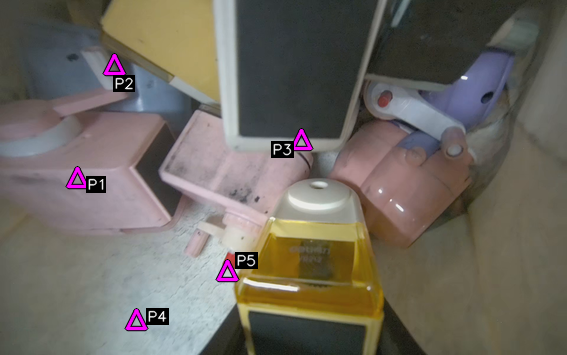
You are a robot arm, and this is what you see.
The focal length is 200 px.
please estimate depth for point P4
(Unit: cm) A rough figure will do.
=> 14cm
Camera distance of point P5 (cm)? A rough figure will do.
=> 15cm
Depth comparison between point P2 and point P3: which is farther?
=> point P2
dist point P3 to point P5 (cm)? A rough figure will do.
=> 13cm
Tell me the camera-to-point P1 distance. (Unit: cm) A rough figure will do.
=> 10cm
